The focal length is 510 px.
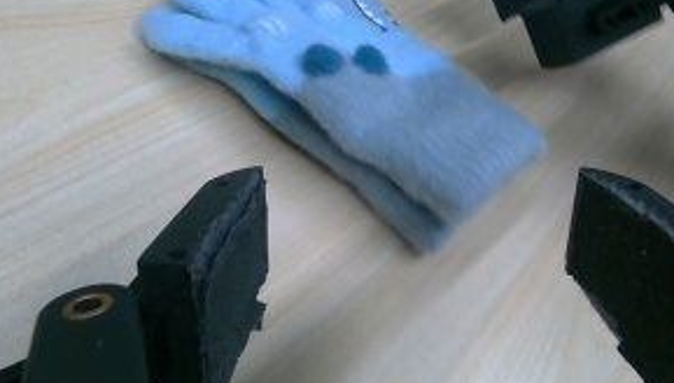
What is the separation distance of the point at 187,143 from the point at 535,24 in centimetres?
11.6

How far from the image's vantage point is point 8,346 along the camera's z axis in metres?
0.114

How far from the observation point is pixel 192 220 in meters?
0.079

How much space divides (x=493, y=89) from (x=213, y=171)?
0.442 ft

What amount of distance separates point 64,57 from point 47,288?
2.86 inches

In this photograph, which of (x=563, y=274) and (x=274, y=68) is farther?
(x=563, y=274)

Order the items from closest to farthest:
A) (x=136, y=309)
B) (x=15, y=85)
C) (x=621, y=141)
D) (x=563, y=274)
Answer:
(x=136, y=309) < (x=15, y=85) < (x=563, y=274) < (x=621, y=141)

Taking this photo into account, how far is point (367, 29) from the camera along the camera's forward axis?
0.177m

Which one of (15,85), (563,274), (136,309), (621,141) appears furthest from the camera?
(621,141)

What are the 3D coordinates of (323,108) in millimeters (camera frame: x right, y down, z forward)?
(-4, -25, 150)

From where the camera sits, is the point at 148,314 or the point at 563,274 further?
the point at 563,274

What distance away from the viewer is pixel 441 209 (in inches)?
5.63

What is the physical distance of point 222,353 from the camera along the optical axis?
0.258 feet

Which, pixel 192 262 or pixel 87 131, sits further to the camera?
pixel 87 131

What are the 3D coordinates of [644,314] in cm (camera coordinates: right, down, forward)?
(4.8, 1.9, 7.6)

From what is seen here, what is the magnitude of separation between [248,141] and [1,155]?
64 mm

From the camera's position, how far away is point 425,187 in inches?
5.63

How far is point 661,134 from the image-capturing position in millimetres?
256

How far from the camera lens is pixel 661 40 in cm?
32.1

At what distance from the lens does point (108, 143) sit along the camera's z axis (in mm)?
146

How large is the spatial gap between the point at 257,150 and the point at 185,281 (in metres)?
0.097

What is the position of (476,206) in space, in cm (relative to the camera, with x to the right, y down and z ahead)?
(4.0, 0.4, 14.3)

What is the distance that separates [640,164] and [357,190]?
0.156 meters
